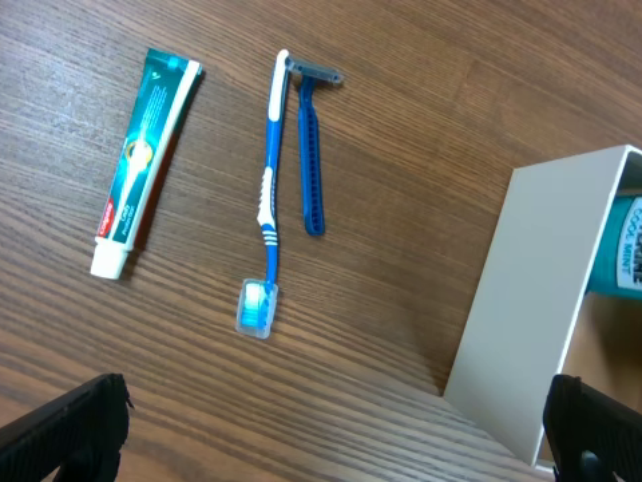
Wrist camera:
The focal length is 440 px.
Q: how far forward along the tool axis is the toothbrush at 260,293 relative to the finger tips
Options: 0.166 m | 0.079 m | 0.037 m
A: 0.166 m
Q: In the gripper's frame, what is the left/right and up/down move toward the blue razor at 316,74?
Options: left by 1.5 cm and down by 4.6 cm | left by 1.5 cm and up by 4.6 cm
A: left by 1.5 cm and up by 4.6 cm
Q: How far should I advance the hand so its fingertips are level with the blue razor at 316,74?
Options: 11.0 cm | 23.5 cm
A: 23.5 cm
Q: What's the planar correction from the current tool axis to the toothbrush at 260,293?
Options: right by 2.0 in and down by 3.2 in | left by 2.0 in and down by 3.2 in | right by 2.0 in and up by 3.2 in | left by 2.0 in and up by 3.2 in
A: left by 2.0 in and down by 3.2 in
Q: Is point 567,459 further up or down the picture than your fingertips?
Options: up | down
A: down
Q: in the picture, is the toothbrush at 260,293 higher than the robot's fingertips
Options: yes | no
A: yes
